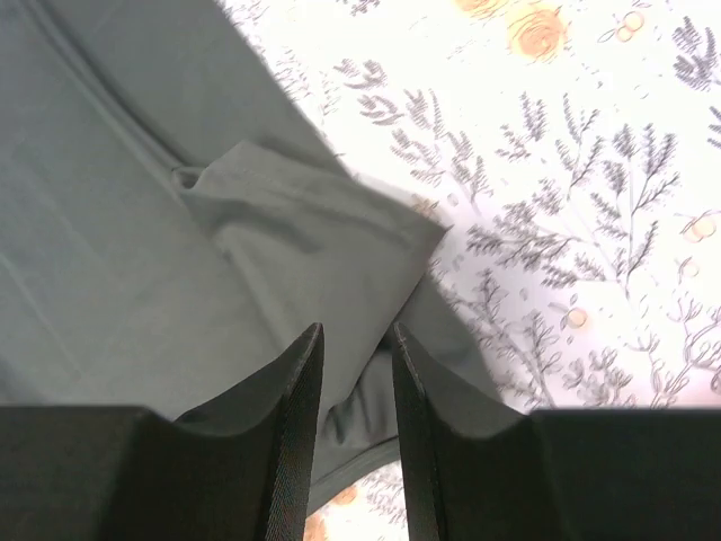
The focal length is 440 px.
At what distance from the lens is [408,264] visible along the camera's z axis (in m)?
0.238

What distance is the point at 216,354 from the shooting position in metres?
0.280

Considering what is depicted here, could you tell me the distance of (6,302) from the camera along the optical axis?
32.5 cm

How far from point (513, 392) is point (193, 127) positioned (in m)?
0.240

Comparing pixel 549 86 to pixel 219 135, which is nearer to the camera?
pixel 549 86

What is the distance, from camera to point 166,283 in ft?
0.935

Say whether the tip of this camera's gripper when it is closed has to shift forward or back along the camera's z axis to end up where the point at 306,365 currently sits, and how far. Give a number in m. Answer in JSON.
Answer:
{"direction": "back", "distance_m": 0.044}

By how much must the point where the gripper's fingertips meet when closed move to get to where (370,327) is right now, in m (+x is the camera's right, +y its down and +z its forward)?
(0.006, 0.009, 0.092)

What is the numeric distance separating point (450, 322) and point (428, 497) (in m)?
0.174

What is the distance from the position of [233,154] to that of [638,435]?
235 mm

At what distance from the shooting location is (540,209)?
0.221 meters

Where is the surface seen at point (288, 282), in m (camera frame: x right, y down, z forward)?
(-0.042, 0.004, 0.261)

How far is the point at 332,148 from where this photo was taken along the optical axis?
246mm

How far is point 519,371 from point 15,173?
0.359 metres

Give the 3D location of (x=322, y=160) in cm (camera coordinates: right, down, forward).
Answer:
(-2.1, -6.4, 24.9)

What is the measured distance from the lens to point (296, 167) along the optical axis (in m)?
0.232

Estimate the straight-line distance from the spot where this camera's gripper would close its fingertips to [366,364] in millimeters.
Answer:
93

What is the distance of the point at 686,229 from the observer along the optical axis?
0.672 ft

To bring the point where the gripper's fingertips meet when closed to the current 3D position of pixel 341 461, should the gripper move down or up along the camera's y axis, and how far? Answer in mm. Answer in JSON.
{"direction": "down", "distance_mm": 92}

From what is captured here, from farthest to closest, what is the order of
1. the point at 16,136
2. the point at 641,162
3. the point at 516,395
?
1. the point at 16,136
2. the point at 516,395
3. the point at 641,162

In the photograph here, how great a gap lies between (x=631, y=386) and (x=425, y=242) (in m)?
0.125

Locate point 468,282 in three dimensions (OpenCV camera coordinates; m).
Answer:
(0.057, 0.004, 0.234)

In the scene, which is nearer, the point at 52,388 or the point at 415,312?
the point at 415,312

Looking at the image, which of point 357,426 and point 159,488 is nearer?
point 159,488

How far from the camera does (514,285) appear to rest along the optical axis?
0.748 ft

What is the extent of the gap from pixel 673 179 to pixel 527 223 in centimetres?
6.7

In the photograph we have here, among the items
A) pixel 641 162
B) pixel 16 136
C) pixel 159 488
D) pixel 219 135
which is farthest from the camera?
pixel 16 136
